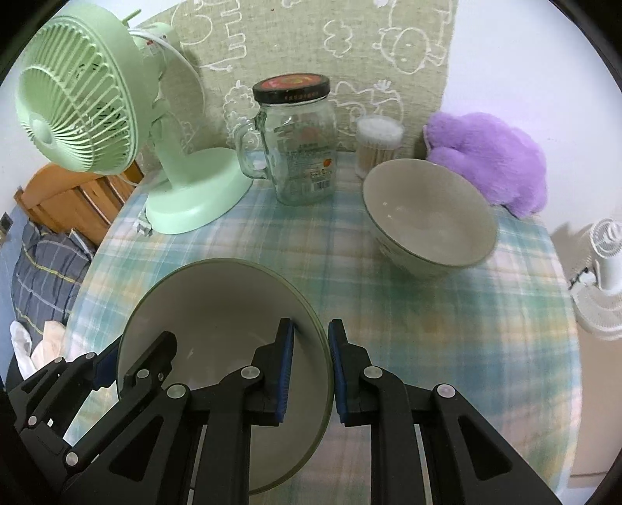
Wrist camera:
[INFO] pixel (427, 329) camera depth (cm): 18.9
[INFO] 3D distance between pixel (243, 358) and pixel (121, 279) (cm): 21.6
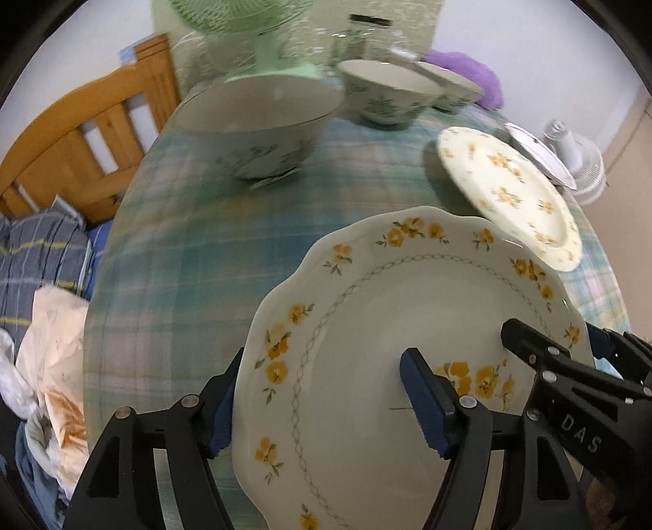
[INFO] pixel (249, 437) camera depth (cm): 7.5
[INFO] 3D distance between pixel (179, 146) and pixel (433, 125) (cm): 33.4
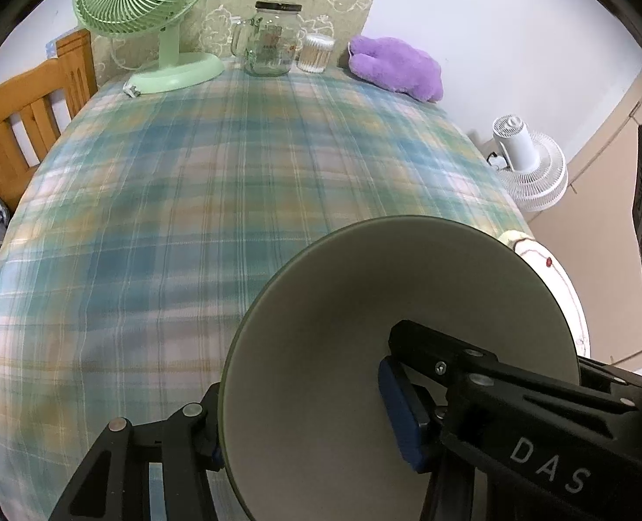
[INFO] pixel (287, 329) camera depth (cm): 8.3
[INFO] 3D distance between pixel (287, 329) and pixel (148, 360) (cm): 11.4
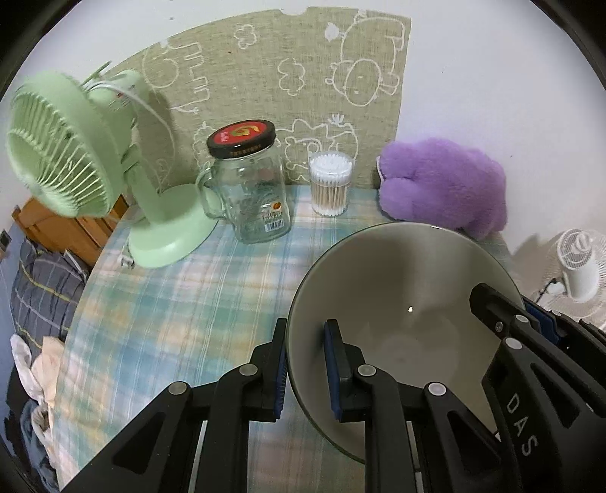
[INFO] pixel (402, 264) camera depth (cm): 13.8
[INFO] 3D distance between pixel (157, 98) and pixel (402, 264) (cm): 39.8
